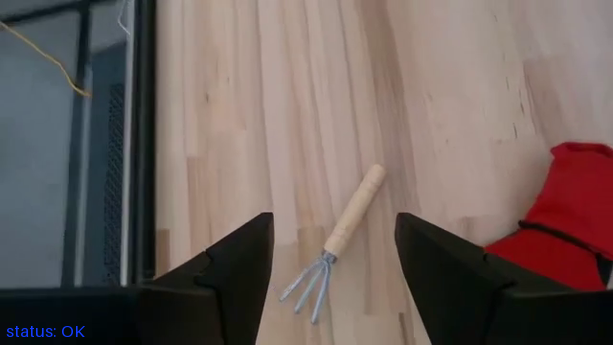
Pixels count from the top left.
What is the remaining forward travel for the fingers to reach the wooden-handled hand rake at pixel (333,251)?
Roughly 0.134 m
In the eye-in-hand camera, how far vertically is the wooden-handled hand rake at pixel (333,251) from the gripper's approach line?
Down 0.099 m
